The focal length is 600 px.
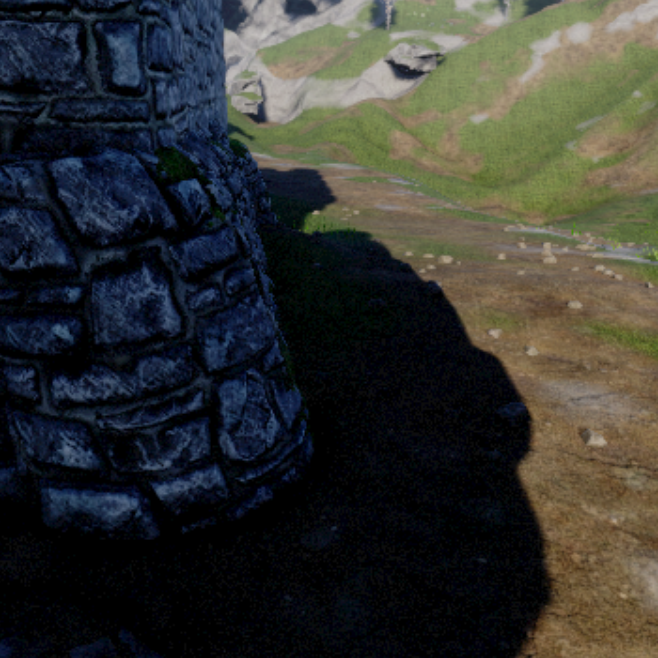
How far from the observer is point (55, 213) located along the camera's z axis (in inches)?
174

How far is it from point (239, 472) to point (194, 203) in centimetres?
220

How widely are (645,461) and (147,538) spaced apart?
14.8ft

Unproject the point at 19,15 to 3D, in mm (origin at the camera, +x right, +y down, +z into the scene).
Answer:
(-2377, -2420, 4556)

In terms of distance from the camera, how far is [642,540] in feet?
15.5

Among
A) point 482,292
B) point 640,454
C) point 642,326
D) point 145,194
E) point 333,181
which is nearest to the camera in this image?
point 145,194

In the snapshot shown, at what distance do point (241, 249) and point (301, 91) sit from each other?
74757 millimetres

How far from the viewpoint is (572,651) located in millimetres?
3795

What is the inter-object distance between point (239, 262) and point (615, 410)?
4369mm

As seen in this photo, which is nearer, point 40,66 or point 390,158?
point 40,66

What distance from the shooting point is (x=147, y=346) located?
15.0ft

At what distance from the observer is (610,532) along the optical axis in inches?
188

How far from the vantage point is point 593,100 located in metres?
62.6

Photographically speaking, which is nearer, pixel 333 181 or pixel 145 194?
pixel 145 194

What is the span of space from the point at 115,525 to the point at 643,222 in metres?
40.7

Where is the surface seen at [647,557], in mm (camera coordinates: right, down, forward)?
(2393, 1699, 4561)

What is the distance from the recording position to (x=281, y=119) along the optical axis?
75206 millimetres

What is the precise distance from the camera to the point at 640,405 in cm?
667

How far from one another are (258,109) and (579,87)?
3745cm

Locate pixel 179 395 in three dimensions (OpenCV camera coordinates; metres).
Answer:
(-1.15, 0.50, 4.68)

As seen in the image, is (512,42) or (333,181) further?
(512,42)

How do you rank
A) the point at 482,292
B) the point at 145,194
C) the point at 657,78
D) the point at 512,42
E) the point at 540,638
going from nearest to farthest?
the point at 540,638, the point at 145,194, the point at 482,292, the point at 657,78, the point at 512,42

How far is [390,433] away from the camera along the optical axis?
19.8 feet
